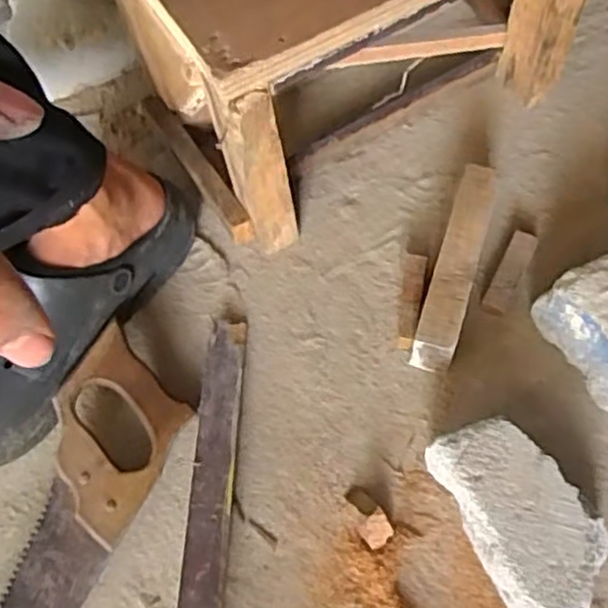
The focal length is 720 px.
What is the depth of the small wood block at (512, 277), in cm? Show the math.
Edges: (529, 232), (492, 313)
Real span ≈ 7.5 cm
Span in the image = √((529 - 492)² + (313 - 232)²) = 89 px
Depth = focal length × real span / span in the image = 720 × 7.5 / 89 = 60.7 cm
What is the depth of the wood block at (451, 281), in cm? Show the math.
Edges: (486, 166), (425, 371)
Real span ≈ 17.5 cm
Span in the image = √((486 - 425)² + (371 - 166)²) = 214 px
Depth = focal length × real span / span in the image = 720 × 17.5 / 214 = 58.9 cm
